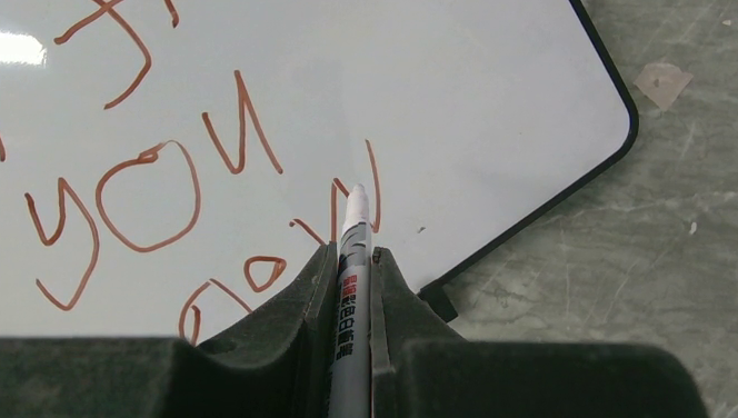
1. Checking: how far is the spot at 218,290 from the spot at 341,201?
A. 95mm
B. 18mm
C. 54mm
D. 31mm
A
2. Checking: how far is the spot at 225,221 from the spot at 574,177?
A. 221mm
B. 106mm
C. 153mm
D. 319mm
A
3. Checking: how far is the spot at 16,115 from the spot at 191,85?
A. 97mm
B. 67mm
A
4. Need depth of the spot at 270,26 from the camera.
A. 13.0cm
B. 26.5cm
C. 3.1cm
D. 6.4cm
B
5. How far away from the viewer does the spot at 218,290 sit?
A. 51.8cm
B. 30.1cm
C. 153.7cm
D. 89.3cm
B
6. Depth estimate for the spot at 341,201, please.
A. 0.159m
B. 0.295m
B
